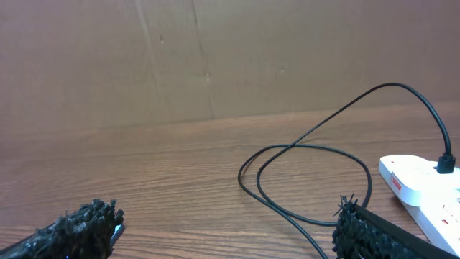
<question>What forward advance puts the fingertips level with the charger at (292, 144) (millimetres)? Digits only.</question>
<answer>342</answer>
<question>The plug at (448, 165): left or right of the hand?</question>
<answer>right</answer>
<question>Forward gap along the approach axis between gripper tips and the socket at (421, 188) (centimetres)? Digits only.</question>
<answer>13.5</answer>
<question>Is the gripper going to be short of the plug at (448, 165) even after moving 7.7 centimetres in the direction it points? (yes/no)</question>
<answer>yes</answer>
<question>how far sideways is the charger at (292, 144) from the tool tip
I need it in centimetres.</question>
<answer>12.8 right</answer>
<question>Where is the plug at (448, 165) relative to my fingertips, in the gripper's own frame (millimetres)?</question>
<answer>244 right, 73 down, 147 forward</answer>
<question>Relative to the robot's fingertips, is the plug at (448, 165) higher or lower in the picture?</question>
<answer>higher</answer>
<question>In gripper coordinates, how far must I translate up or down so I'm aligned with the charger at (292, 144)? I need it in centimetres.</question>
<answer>15.4 down</answer>
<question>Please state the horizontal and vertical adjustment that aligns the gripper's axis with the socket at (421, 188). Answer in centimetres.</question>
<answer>21.4 right, 9.6 down</answer>
